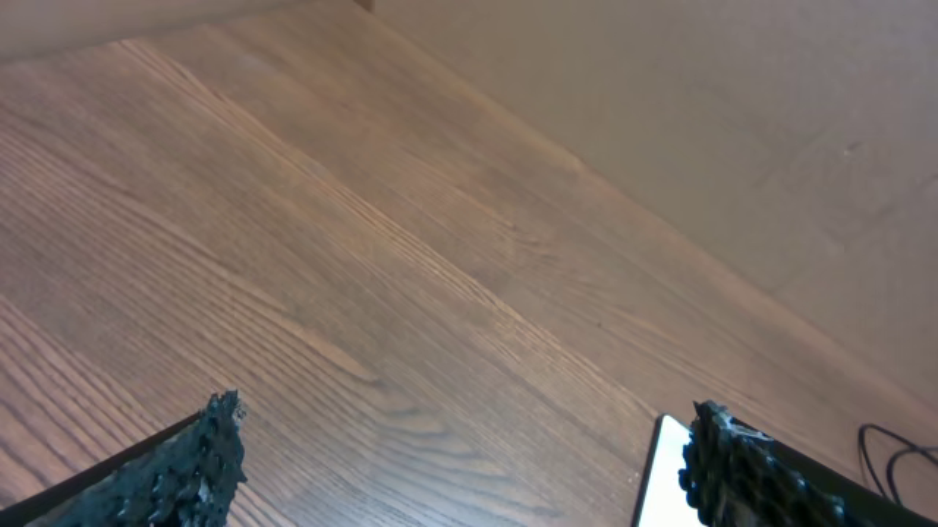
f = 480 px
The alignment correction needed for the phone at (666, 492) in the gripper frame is 0.182 m to the right and 0.312 m down.
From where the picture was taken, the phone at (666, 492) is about 0.440 m away.
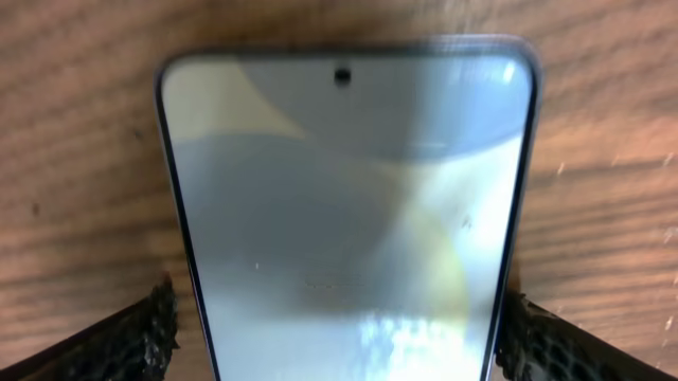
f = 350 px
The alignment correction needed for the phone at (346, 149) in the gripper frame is 0.002 m to the right and 0.048 m up.
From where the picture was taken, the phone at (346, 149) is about 0.072 m away.
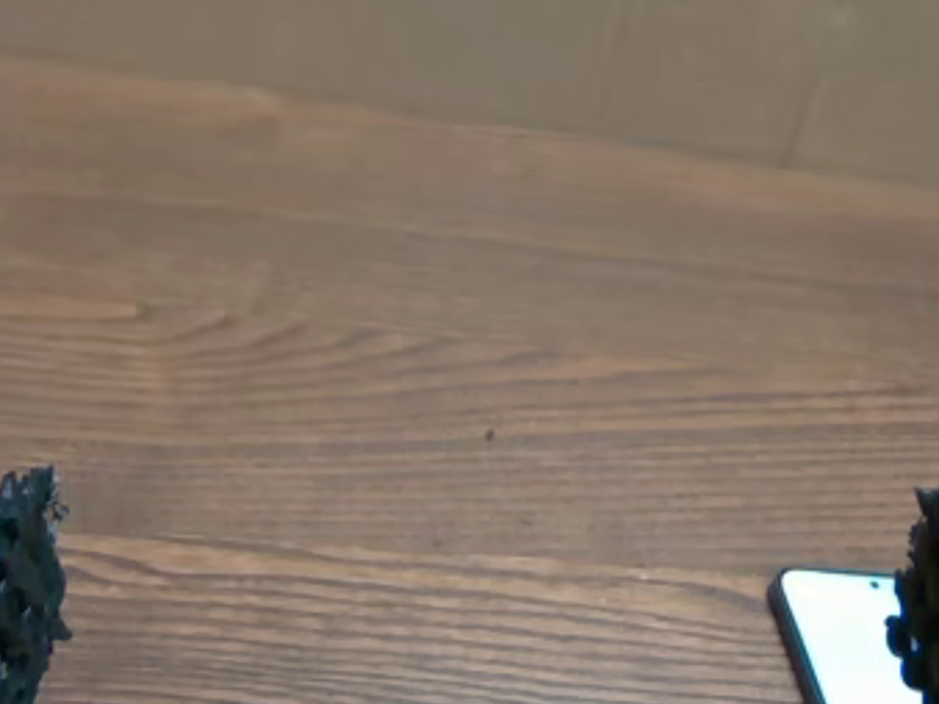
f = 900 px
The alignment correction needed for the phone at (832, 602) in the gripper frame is 0.118 m to the right and 0.180 m down.
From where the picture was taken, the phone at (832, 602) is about 0.309 m away.
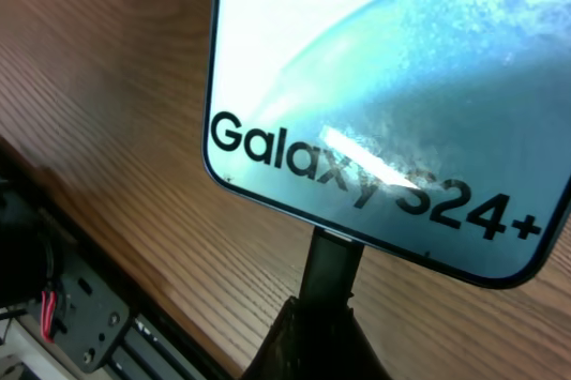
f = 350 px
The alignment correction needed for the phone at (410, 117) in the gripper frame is 0.016 m to the right and 0.057 m up.
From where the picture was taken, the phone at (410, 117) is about 0.063 m away.
